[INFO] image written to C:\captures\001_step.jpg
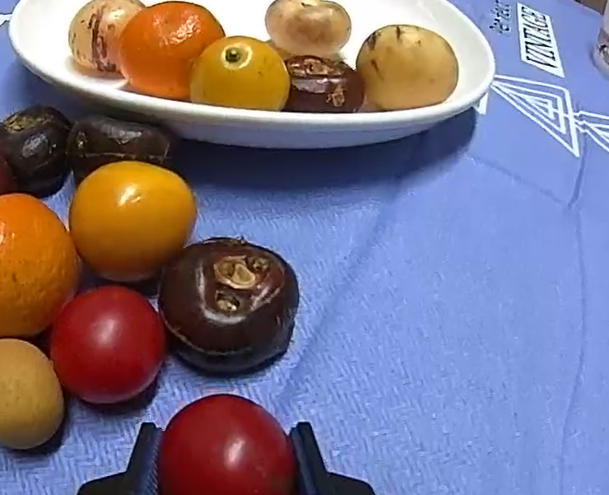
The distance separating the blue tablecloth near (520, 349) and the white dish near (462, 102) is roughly ten centimetres.
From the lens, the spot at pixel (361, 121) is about seventeen centimetres away.
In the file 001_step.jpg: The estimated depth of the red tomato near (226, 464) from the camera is nine centimetres.
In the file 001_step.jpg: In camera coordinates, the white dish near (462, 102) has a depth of twenty centimetres.
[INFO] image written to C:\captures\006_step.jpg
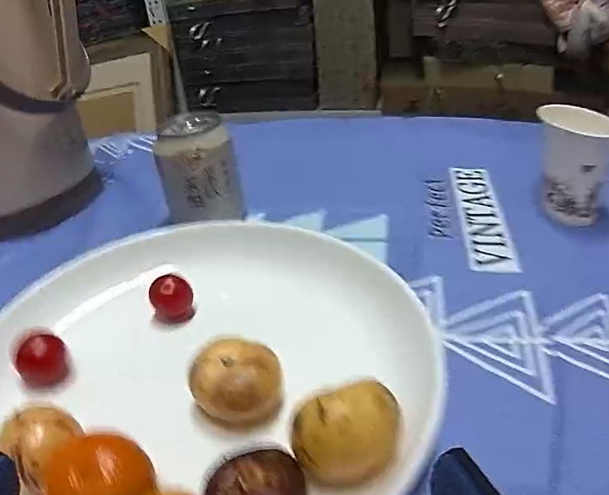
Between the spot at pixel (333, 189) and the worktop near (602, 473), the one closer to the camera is the worktop near (602, 473).
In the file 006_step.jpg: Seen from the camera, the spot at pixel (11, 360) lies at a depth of twenty-five centimetres.
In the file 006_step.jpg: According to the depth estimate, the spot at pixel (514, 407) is twenty-three centimetres from the camera.
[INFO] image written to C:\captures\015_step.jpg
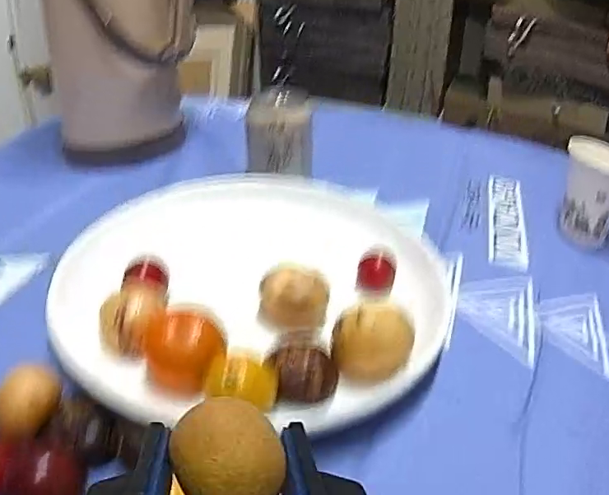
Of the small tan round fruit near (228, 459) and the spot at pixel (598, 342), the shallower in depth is the small tan round fruit near (228, 459).
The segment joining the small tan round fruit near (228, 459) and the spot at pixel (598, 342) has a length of thirty-two centimetres.
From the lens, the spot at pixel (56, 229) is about forty-three centimetres away.
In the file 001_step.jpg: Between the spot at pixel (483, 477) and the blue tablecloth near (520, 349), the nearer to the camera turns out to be the spot at pixel (483, 477).
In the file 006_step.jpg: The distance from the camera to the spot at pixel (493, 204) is forty-one centimetres.
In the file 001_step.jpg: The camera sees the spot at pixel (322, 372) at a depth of fourteen centimetres.
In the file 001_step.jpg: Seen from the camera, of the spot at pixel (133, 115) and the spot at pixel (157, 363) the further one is the spot at pixel (133, 115).
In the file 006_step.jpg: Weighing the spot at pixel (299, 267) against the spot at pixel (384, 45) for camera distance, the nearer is the spot at pixel (299, 267).
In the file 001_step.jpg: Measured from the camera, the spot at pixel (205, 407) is ten centimetres away.
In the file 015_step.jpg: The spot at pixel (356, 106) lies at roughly one hundred forty-eight centimetres from the camera.
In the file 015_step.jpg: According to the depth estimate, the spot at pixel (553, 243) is forty-four centimetres from the camera.
